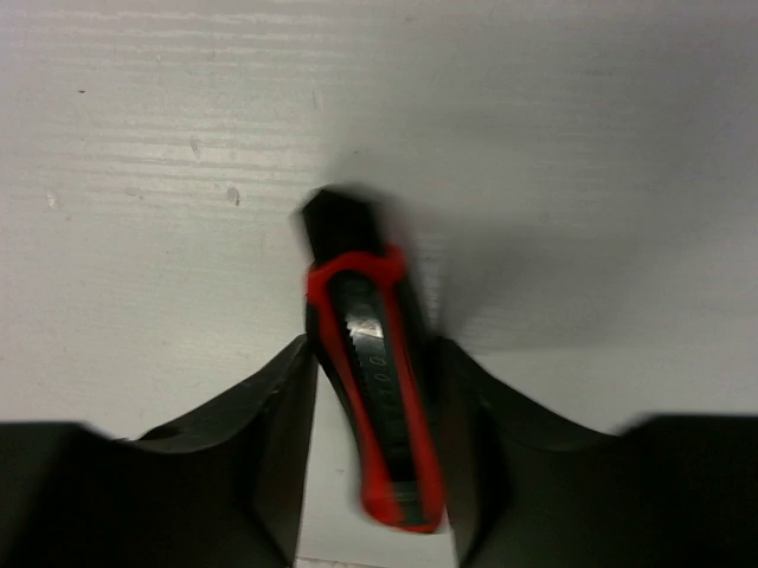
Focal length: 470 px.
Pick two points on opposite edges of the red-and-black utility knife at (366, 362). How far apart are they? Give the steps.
True span: about 2.8 cm
Edge pixels: (327, 374), (424, 345)
Span in the image = sqrt((424 - 327)^2 + (374 - 345)^2) = 101 px
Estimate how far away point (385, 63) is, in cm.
9.7
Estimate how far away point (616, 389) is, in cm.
14.9
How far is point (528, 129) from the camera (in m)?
0.10
